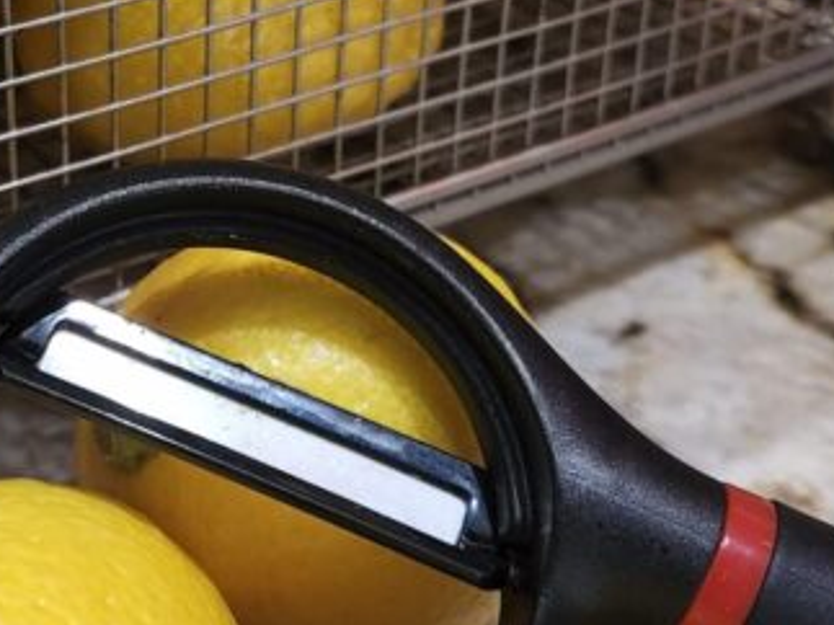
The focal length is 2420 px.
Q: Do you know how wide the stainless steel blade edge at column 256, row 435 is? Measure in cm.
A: 1.1 centimeters
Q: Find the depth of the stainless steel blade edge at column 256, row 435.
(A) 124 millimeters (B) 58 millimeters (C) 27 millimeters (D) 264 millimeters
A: D
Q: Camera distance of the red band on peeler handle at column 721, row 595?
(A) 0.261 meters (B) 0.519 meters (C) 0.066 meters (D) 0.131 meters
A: A
